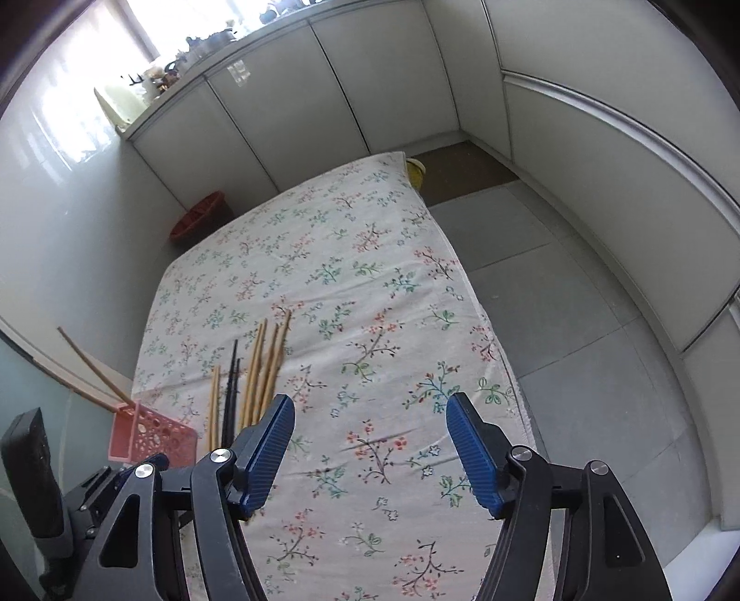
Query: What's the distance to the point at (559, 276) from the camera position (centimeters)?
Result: 57.9 cm
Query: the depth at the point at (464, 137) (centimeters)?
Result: 97.6 cm
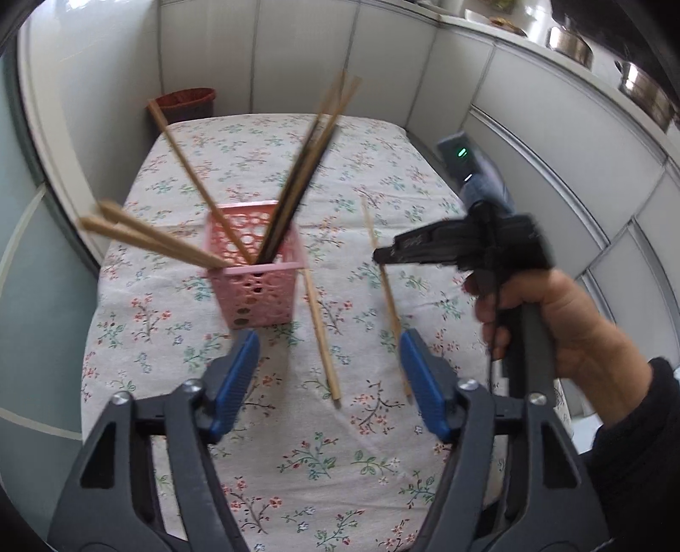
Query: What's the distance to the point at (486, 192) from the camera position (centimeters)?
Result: 14.8 cm
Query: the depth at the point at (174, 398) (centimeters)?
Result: 6.6 cm
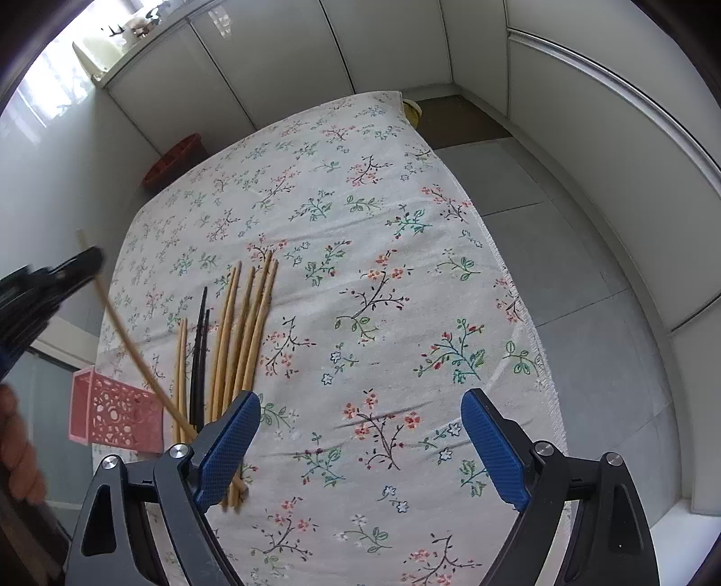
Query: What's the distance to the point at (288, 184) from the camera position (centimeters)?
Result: 31.7 cm
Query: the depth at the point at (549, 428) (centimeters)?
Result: 14.6 cm
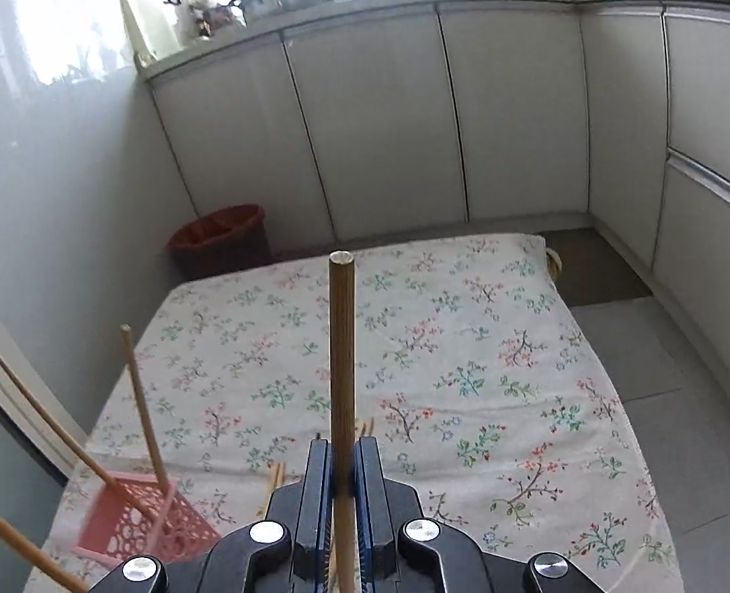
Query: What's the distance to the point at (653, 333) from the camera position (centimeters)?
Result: 80.2 cm
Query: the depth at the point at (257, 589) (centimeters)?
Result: 5.9 cm
